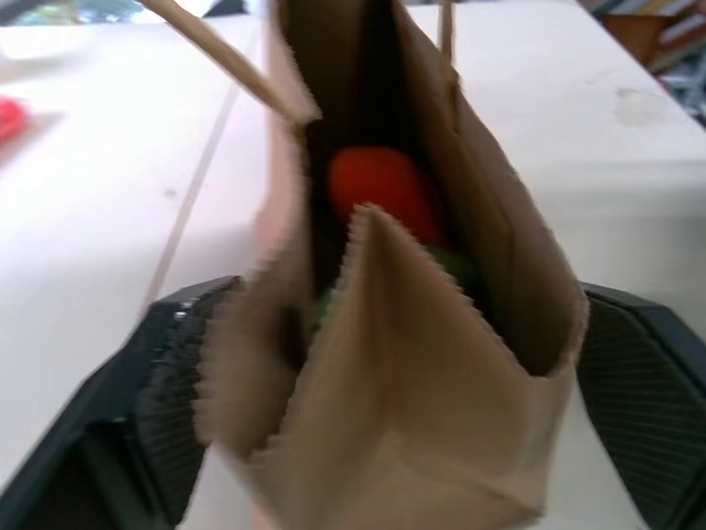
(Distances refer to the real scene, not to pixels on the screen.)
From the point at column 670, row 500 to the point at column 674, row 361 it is 2 centimetres.
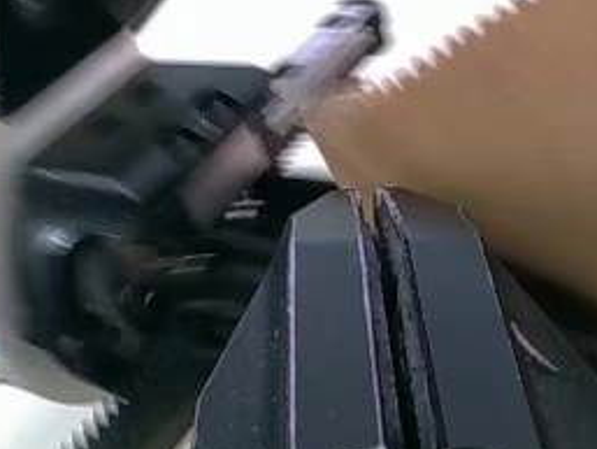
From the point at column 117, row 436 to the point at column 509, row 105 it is 8 centimetres.
